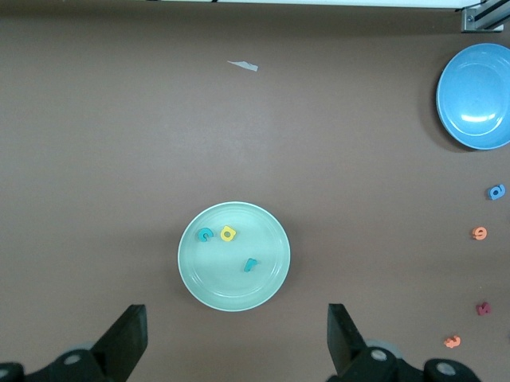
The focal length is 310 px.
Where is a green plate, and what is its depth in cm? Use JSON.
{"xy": [217, 274], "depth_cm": 56.4}
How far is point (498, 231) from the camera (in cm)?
62.1
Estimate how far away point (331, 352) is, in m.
0.142
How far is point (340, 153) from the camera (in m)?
0.578
